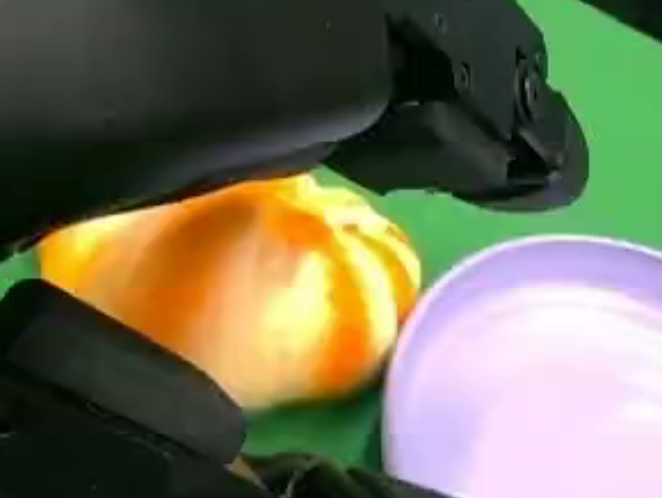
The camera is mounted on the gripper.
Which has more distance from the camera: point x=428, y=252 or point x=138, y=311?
It's point x=428, y=252.
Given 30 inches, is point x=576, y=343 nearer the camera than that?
Yes
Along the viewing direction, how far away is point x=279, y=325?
Depth: 8.6 inches.
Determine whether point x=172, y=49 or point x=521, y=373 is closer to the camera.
Point x=172, y=49, it seems.
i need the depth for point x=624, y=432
Looks like 11.3 inches.
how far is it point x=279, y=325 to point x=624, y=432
Just about 5.3 inches.
